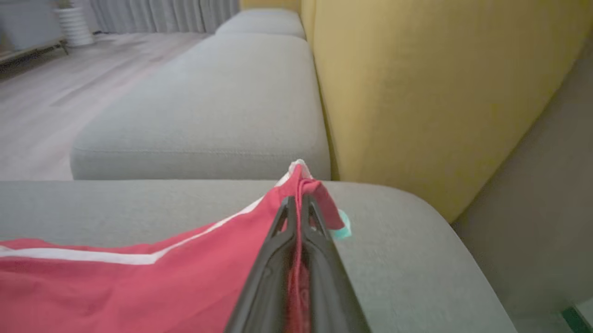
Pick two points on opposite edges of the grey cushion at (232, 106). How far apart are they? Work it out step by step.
True size: about 51.8 cm
Edges: (109, 106), (320, 106)
Size in pixels = 320 - 109 = 211 px
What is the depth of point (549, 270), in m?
0.386
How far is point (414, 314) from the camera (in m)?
0.206
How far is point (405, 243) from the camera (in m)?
0.269
